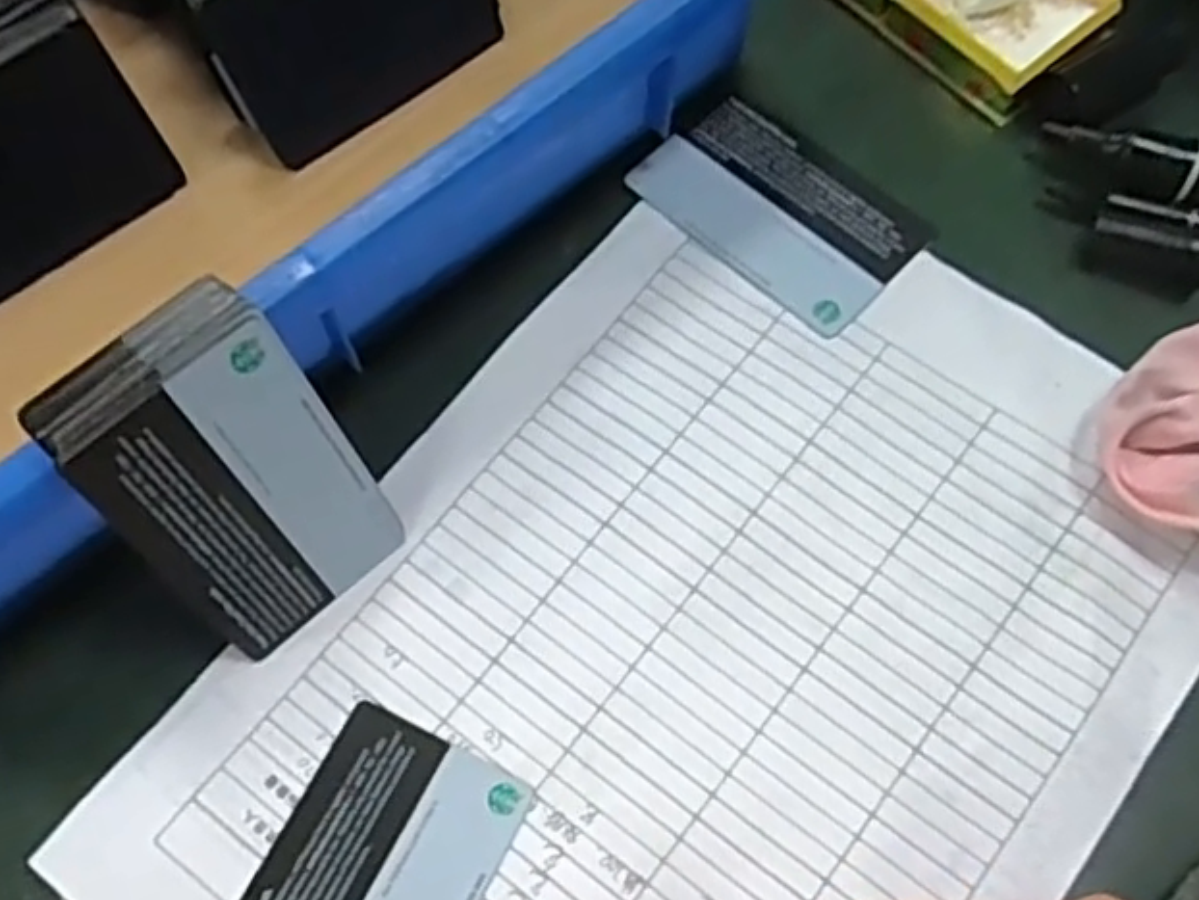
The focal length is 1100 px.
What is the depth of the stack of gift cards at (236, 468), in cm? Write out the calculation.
Endpoints: (114, 338), (329, 604)
Real size ~ 8.4 cm
Apparent size = sqrt((329 - 114)**2 + (604 - 338)**2) = 342 px
Depth = focal length * real size / apparent size = 1100 * 8.4 / 342 = 27.0 cm
